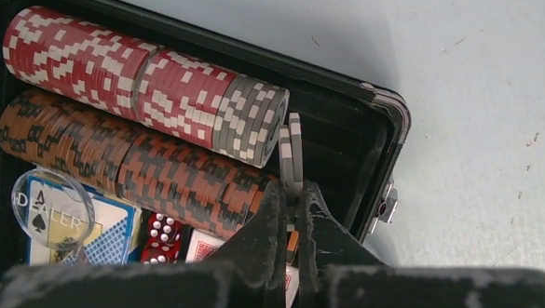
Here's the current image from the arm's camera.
What depth would a depth sensor at the camera report for the blue card deck at [108, 230] (cm)? Tell me briefly.
Maybe 23.6 cm.
Please tell me the depth of the case at [388, 107] as seen from the camera. Measure in cm. Tell me briefly.
I'd estimate 16.9 cm.
Depth of the grey-white chip at [286, 149] from the viewer (cm)? Tell me briefly.
Estimated at 13.6 cm.
Is point [207, 288] more in the foreground than point [342, 144]?
Yes
